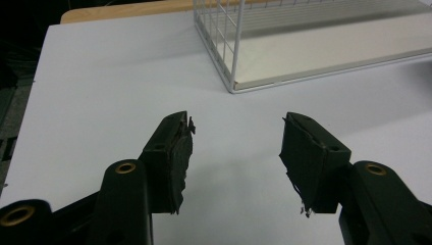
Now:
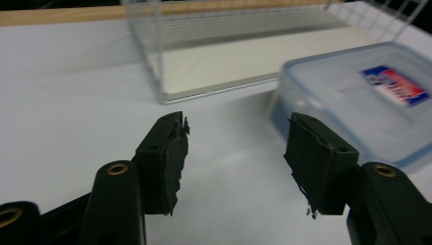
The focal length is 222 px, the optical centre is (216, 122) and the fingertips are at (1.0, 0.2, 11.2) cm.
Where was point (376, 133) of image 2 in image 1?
out of view
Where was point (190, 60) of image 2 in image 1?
[257, 50]
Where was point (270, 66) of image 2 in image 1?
[339, 57]
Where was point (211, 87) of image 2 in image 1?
[279, 77]
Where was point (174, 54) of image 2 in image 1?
[243, 44]
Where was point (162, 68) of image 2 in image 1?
[235, 57]
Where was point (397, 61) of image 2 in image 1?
out of view
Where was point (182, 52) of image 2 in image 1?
[249, 42]
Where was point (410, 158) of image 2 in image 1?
out of view
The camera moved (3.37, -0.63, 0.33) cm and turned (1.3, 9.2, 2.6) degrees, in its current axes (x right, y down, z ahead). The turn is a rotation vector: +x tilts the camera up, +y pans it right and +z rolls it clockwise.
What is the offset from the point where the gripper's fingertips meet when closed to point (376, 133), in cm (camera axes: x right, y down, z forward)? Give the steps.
Match in image 1: out of view, so can't triangulate
Depth ≈ 15.8 cm
Right of the camera = (x − centre x) × depth ÷ focal length = (376 − 216) × 15.8 ÷ 222 = 11.4 cm
Down from the camera = (y − centre y) × depth ÷ focal length = (133 − 122) × 15.8 ÷ 222 = 0.8 cm
From the fingertips = (right, down, depth) − fingertips = (11.4, 0.8, 15.8) − (1.0, 0.2, 11.2) = (10.4, 0.6, 4.6) cm
Would the fingertips close on that exact spot? no
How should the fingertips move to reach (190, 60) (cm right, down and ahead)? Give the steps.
Match in image 1: (257, 50)
Lens distortion: small
Without the rotation = (257, 50) rotated by (-1.3, -9.2, -2.6) degrees = (218, 56)
Disparity in x = 218 − 190 = 28 px
Pixels from centre = 218 − 216 = 2 px
Depth = (focal length × move right − pixels from centre × move ahead) ÷ disparity = (222 × 3.37 − 2 × 0.33) ÷ 28 = (748.14 − 0.66) ÷ 28 = 747.48 ÷ 28 = 26.7 cm
Right of the camera = (x − centre x) × depth ÷ focal length = (190 − 216) × 26.7 ÷ 222 = -3.1 cm
Down from the camera = (y − centre y) × depth ÷ focal length = (60 − 122) × 26.7 ÷ 222 = -7.5 cm
From the fingertips = (right, down, depth) − fingertips = (-3.1, -7.5, 26.7) − (1.0, 0.2, 11.2) = (-4.1, -7.7, 15.5) cm
Would the fingertips close on that exact spot? no
